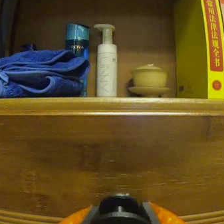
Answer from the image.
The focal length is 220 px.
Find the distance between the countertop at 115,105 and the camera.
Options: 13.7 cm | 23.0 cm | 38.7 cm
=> 13.7 cm
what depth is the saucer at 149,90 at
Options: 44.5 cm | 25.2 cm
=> 44.5 cm
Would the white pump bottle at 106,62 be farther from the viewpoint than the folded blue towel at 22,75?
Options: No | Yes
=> Yes
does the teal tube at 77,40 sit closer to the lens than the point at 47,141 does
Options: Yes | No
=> No
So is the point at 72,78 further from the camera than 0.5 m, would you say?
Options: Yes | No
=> No
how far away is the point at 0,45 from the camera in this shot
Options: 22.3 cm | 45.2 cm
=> 45.2 cm
